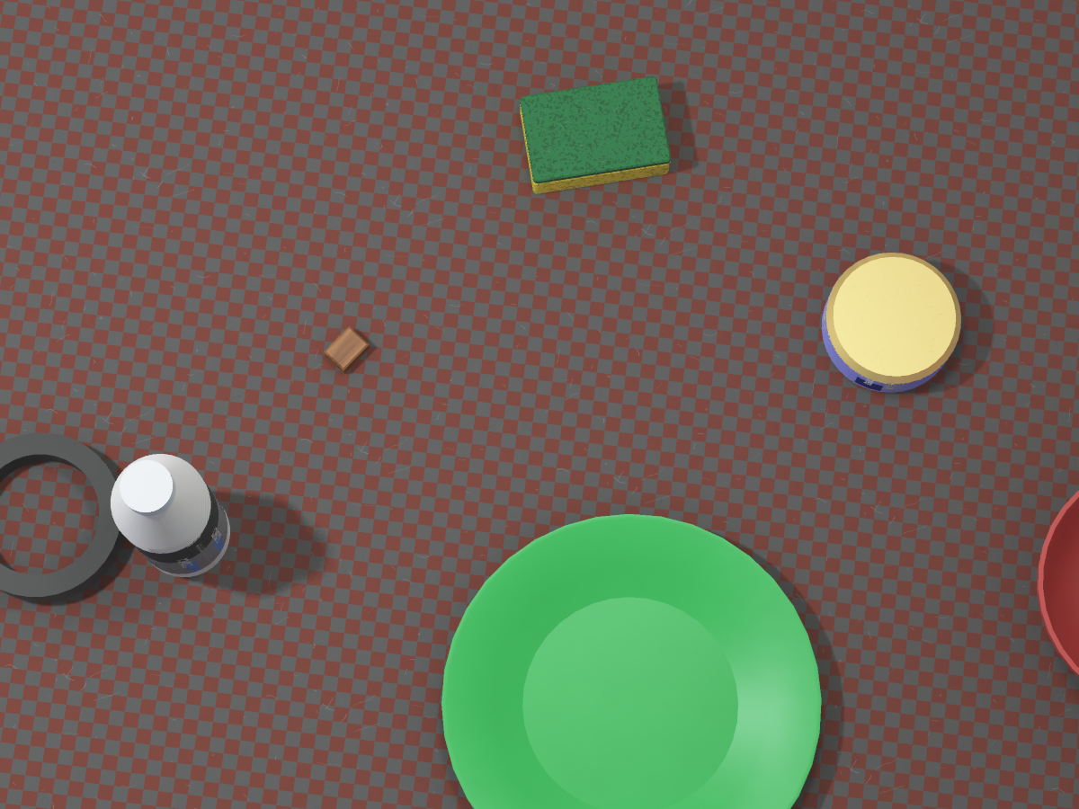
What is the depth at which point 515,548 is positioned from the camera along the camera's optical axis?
65.41 inches

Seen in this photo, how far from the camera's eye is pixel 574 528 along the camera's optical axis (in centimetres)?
164.2

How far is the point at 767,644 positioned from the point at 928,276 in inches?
9.97

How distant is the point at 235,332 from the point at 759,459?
0.34 metres

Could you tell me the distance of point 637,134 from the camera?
1.69 m

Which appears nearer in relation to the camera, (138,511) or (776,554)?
(138,511)

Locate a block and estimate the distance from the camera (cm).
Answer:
[346, 350], 167.5 cm

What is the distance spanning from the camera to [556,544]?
164.2cm

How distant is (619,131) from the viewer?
66.33 inches

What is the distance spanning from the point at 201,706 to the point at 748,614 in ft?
1.13

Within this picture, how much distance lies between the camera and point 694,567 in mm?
1645

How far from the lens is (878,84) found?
1.72 m

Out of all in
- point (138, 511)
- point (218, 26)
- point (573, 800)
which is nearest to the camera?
point (138, 511)

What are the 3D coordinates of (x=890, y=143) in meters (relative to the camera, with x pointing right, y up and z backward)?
(0.228, 0.170, -1.716)

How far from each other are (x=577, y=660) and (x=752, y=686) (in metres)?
0.11

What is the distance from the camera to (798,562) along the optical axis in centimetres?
166.0

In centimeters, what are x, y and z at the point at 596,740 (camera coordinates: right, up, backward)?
(3.5, -20.8, -163.4)
